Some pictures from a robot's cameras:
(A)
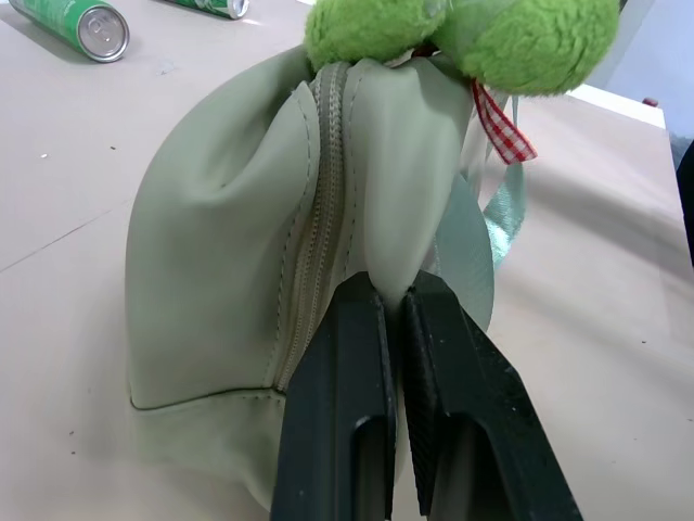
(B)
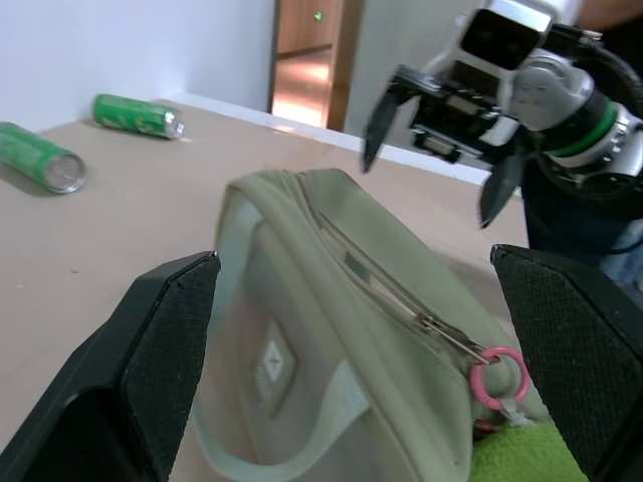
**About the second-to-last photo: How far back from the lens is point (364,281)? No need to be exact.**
9 centimeters

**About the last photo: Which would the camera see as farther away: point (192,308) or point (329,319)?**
point (329,319)

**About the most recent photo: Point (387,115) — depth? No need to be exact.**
29 centimeters

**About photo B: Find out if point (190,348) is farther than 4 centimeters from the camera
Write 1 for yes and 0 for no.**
1

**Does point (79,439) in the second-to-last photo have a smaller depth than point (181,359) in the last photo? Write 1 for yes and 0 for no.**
0

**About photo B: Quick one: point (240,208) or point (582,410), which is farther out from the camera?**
point (240,208)

